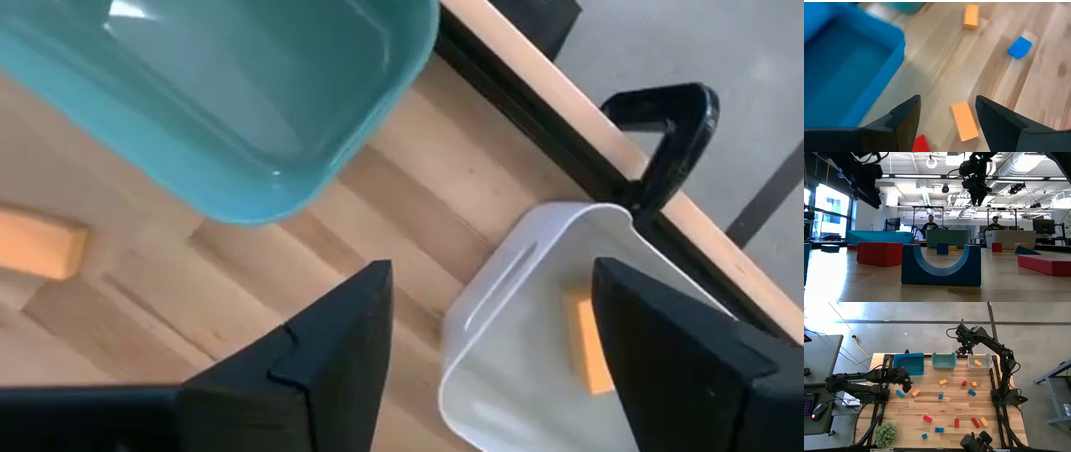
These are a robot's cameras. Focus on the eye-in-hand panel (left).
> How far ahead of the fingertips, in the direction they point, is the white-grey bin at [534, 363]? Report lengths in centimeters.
18.7 cm
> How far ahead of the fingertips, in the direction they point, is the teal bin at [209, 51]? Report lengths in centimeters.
20.2 cm
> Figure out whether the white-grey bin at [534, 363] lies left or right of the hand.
right
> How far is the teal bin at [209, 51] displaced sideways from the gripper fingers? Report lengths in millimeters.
left: 148 mm
